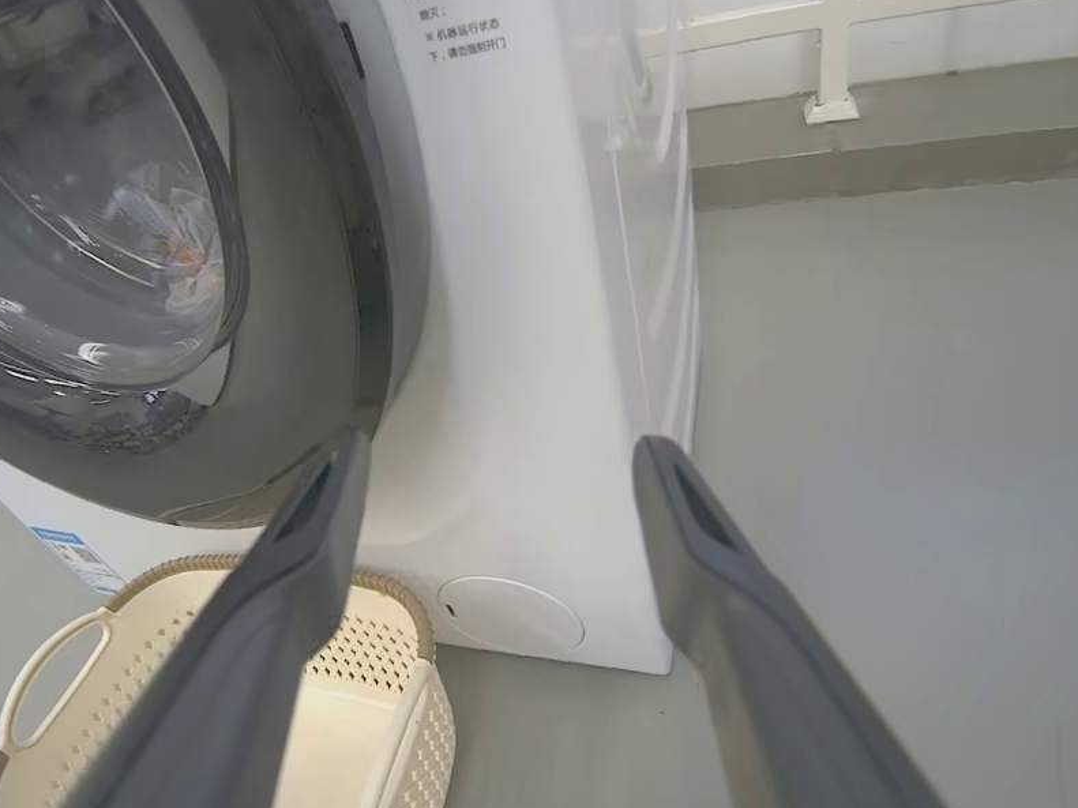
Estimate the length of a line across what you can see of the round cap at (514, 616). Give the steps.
Physical size ≈ 9.7 cm
Endpoints: (438, 600), (583, 631)
Apparent size = √((583 - 438)² + (631 - 600)²) = 148 px
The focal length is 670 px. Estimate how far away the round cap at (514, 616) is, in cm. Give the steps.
Distance = focal length × physical size / apparent size = 670 × 9.7 / 148 = 43.9 cm
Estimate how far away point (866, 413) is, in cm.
57.8
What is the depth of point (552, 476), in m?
0.340
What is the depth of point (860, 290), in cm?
71.0
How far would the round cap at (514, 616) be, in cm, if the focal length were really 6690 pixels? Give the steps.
Distance = focal length × physical size / apparent size = 6690 × 9.7 / 148 = 438.5 cm
